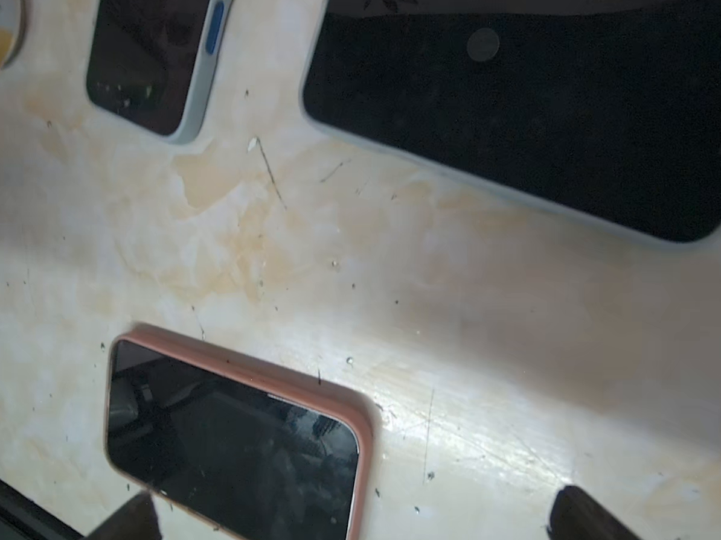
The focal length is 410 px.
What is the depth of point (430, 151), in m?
0.148
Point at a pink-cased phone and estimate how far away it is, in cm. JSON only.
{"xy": [231, 449], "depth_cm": 19.2}
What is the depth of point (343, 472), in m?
0.169
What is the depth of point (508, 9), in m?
0.134
